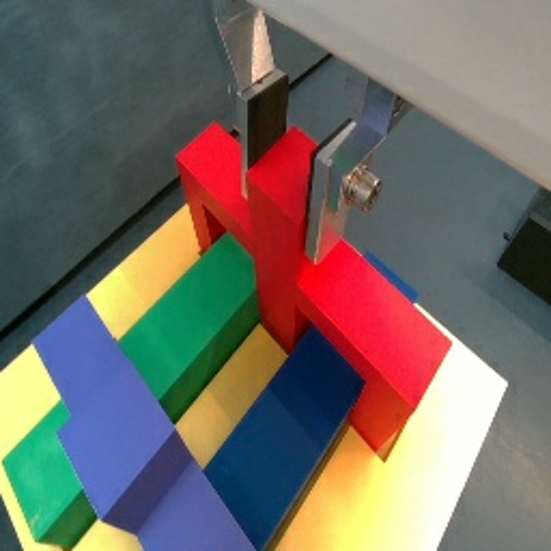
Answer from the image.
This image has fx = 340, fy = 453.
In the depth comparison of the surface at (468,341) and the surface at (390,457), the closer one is the surface at (390,457).
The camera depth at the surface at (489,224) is thirty-two centimetres.
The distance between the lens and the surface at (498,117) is six centimetres.
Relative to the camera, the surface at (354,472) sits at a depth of eighteen centimetres.
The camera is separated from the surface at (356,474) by eighteen centimetres.
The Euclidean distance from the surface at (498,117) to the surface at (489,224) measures thirty-two centimetres.
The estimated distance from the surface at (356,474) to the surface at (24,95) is thirty-three centimetres.
